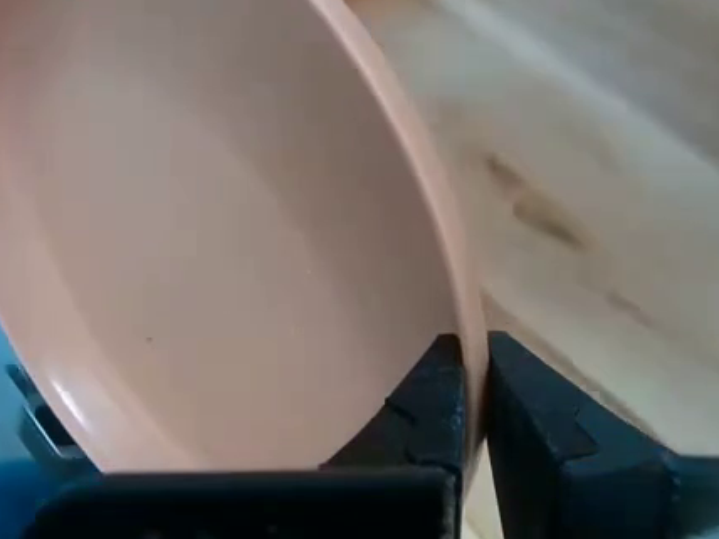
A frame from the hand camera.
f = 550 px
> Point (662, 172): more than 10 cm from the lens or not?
yes
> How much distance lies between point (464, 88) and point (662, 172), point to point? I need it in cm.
8.3 cm
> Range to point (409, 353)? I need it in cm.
11.8 cm
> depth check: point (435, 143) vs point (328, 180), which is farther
point (435, 143)
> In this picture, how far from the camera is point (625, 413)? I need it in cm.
19.9 cm
